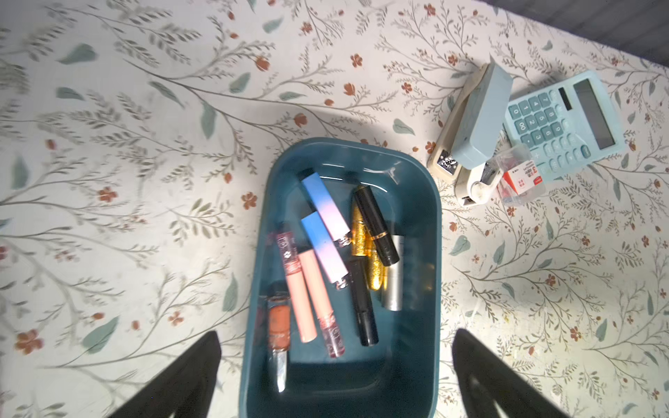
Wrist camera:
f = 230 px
In your own frame, how far and which ways do you need to move to touch the teal storage box located at (x=382, y=380) (meters)? Answer in JSON. Positive means right and down and forward.
=> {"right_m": 0.053, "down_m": 0.186, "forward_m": 0.087}
Tell me whether the jaws would still fall short of the pale blue plastic calculator located at (x=563, y=119) once pushed 0.6 metres along their axis. Answer in JSON.
=> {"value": false}
Tell me how to nudge the arm so it's aiming right at the pale blue plastic calculator located at (x=563, y=119). Give it in meters. Answer in JSON. Use signs: + is right and down.
=> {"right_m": 0.330, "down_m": -0.044}
